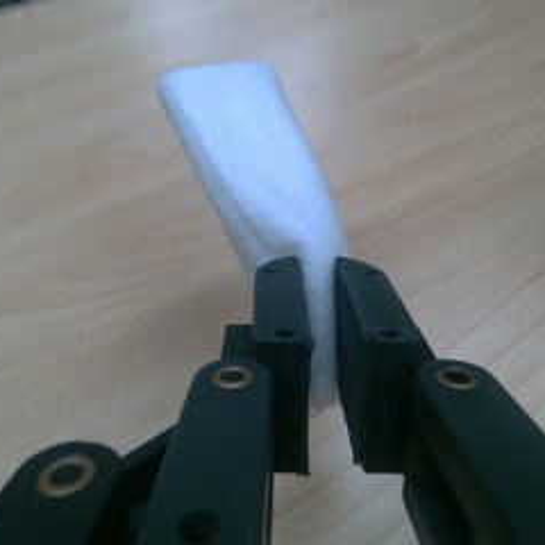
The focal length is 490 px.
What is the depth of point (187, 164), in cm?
22.0
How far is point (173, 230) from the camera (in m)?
0.197
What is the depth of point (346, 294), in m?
0.089
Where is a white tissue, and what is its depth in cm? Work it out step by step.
Location: (262, 180)
Endpoints: (235, 245), (331, 198)
Apparent size = sqrt((331 - 235)^2 + (245 - 198)^2) = 107 px
True size ≈ 2.2 cm
Depth = focal length * true size / apparent size = 490 * 2.2 / 107 = 10.1 cm
